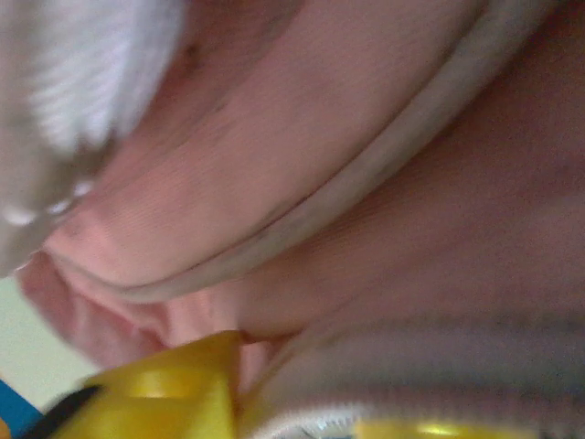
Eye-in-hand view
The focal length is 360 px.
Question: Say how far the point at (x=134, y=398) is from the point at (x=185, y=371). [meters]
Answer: Looks like 0.013 meters.

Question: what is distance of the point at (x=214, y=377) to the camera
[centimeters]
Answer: I'd estimate 7.0 centimeters.

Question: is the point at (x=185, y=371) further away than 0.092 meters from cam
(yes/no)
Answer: No.

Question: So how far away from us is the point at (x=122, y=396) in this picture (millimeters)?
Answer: It's 61 millimeters away.

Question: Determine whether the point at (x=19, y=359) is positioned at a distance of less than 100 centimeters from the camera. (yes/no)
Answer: Yes.

